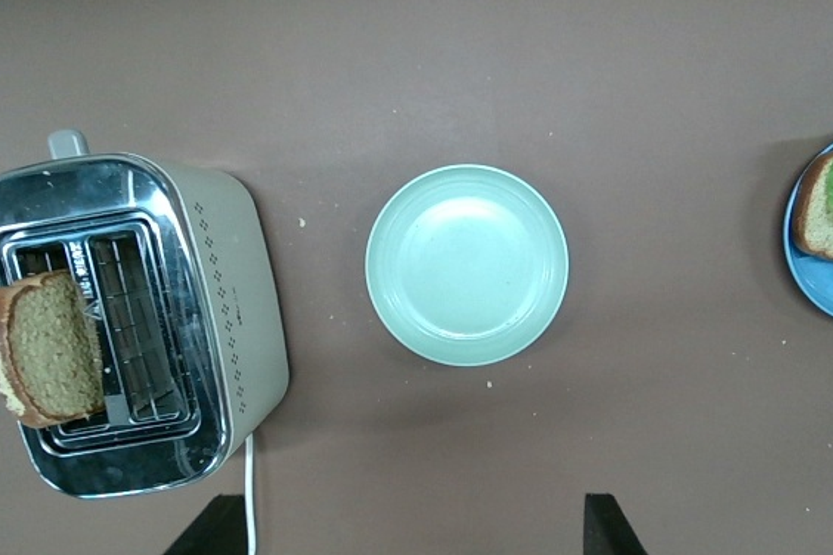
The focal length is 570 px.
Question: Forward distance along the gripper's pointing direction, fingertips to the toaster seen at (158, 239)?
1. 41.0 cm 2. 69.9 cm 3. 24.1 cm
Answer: 3

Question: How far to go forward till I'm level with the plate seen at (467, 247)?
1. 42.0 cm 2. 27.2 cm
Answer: 1

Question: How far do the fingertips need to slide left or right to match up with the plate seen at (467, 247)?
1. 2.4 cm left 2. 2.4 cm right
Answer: 2

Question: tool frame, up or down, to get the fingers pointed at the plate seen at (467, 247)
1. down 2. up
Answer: 2

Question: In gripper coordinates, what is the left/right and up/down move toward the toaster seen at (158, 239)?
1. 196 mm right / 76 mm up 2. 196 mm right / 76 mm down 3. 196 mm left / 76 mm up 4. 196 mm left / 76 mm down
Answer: 3

